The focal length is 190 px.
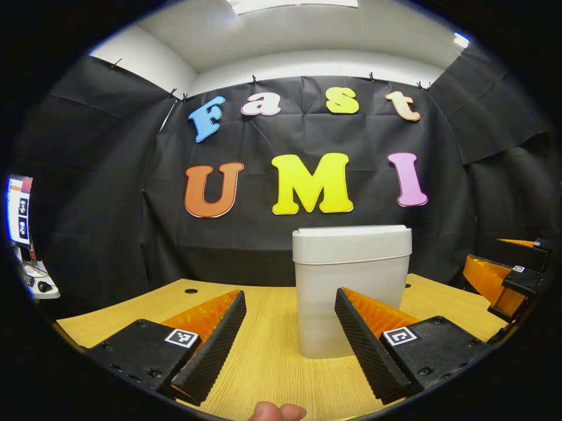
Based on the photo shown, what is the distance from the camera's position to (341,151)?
0.760 meters

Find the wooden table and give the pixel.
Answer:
(266,362)

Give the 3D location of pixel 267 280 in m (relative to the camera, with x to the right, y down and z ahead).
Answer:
(-0.056, 0.319, 0.704)

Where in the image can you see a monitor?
(19,210)

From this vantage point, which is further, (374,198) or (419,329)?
(374,198)

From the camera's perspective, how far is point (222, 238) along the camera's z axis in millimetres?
743

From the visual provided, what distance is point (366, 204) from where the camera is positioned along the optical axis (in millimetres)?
703

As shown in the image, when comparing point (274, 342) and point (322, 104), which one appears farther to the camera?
point (322, 104)

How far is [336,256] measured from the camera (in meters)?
0.221

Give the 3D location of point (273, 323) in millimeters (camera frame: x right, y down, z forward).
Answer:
(-24, 323, 394)

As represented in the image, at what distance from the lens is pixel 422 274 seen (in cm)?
62.3

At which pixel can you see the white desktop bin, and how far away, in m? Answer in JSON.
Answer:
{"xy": [323, 304], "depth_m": 0.221}

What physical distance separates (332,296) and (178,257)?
763 millimetres

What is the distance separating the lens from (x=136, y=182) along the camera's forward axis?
710 millimetres

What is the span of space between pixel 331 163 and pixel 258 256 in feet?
1.748

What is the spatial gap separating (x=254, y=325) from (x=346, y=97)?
1.174m

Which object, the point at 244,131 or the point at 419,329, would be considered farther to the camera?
the point at 244,131

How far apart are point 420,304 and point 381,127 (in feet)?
2.829

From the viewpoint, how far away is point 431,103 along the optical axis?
66.1 cm

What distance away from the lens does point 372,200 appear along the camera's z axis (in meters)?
0.699
